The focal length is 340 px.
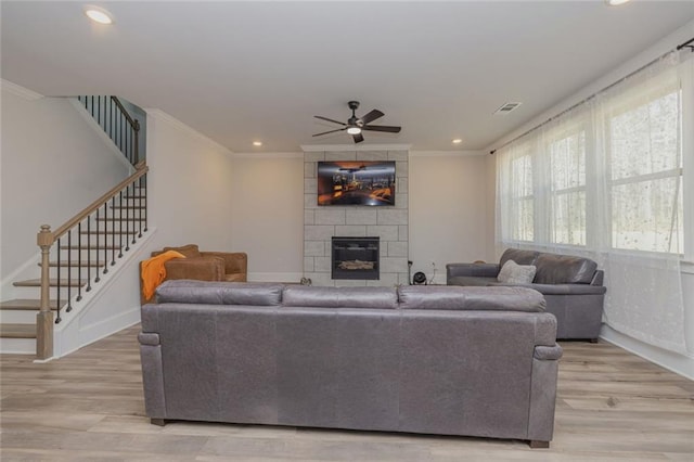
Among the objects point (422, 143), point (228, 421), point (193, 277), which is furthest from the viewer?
point (422, 143)

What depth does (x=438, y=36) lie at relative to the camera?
272 cm

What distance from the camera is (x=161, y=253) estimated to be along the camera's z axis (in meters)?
4.39

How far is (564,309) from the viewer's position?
341 centimetres

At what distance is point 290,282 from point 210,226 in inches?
73.1

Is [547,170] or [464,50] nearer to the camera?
[464,50]

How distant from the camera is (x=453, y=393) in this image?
5.72 ft

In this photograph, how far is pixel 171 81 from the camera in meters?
3.61

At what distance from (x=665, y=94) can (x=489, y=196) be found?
12.7ft

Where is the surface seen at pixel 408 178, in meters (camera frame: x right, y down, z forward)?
(1.18, -1.01, 6.51)

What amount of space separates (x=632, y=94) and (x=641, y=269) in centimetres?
162

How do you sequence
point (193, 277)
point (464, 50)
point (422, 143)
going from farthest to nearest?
1. point (422, 143)
2. point (193, 277)
3. point (464, 50)

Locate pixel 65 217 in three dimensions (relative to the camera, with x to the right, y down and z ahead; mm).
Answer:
(-3696, -178, 4449)

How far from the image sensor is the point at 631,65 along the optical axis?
3.17m

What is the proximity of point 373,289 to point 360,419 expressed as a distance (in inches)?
27.3

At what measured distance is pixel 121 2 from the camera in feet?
7.64

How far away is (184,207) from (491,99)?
4.60 meters

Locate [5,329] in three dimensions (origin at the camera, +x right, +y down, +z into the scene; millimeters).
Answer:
(-3219, 926, 3197)

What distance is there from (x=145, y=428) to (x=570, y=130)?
5000 mm

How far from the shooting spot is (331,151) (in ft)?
21.2

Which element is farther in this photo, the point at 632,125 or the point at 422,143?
the point at 422,143

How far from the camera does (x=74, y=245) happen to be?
4.43 meters

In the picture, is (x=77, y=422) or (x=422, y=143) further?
(x=422, y=143)
